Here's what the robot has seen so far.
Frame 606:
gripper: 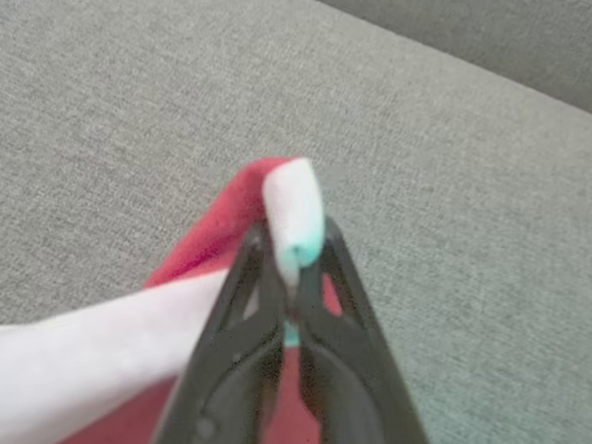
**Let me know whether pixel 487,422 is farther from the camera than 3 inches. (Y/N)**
Y

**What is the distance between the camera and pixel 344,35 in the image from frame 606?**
8.8 inches

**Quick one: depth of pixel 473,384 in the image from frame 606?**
6.4 inches

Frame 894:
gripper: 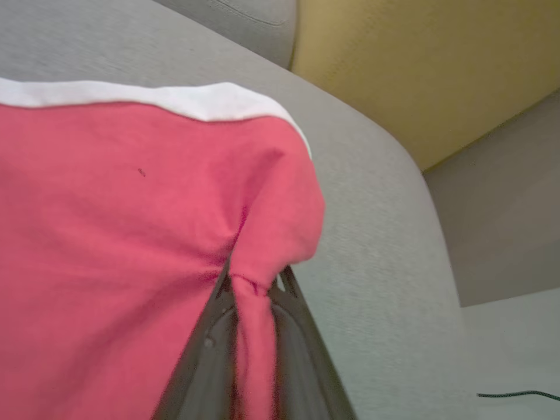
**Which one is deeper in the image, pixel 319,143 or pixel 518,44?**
pixel 518,44

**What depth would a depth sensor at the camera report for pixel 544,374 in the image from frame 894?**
20.6 inches

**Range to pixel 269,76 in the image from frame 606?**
8.1 inches

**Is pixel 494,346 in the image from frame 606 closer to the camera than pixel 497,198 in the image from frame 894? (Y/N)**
Y

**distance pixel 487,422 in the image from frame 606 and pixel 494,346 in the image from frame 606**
0.8 inches

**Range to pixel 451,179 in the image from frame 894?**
20.7 inches

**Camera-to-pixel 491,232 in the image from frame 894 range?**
17.8 inches

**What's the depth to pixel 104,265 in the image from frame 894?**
4.8 inches

